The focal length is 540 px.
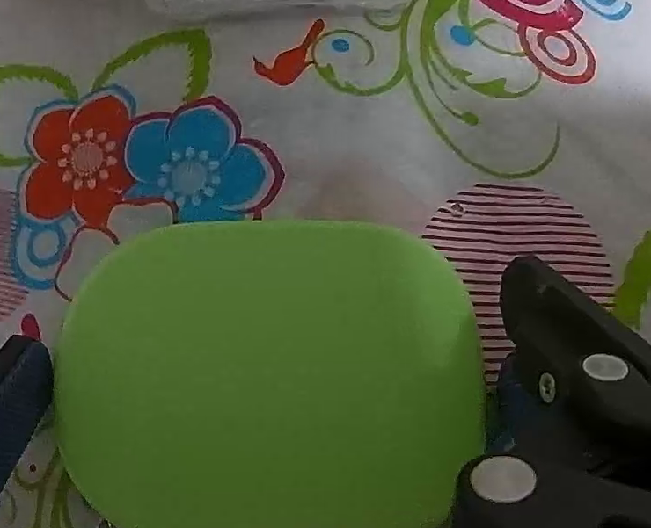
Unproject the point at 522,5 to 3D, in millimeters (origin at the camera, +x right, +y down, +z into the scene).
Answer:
(73, -90, 170)

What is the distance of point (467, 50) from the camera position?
0.158m

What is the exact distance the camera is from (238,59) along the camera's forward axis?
146mm

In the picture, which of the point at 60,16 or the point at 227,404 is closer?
the point at 227,404

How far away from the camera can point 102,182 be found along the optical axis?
128mm

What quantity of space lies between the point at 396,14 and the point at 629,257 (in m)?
0.104

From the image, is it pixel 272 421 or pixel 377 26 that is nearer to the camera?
pixel 272 421

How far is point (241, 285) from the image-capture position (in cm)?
11.2

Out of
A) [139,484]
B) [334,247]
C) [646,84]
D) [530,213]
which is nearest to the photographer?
[139,484]

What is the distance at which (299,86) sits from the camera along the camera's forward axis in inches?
5.71

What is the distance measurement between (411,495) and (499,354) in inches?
1.59

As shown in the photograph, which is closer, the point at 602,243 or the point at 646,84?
the point at 602,243

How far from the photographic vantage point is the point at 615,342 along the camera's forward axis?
0.254 ft

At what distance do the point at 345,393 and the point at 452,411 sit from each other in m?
0.023

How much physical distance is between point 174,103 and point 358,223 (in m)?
0.062

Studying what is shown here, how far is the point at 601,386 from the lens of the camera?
6.6 cm

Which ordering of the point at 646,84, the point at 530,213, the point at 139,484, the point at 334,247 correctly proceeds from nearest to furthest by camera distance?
the point at 139,484, the point at 334,247, the point at 530,213, the point at 646,84

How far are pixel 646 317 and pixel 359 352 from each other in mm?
84

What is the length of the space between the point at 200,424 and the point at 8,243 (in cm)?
6.8

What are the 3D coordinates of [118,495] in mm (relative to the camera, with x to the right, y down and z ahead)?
(-40, 48, 96)

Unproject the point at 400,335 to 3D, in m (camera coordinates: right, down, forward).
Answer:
(0.016, 0.015, 0.111)

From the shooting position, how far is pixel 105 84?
0.139 metres

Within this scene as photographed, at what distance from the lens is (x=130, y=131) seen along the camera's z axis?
0.134 meters
